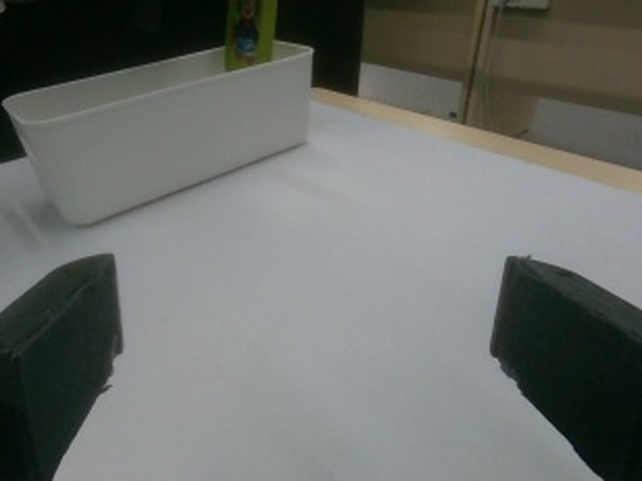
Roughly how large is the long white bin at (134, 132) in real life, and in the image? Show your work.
True span ≈ 25.5 cm
Opposite edges: (33, 162), (307, 100)
Span in the image = √((307 - 33)² + (162 - 100)²) = 281 px
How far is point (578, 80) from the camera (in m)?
1.436
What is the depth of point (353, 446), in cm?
20.6
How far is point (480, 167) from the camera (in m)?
0.420
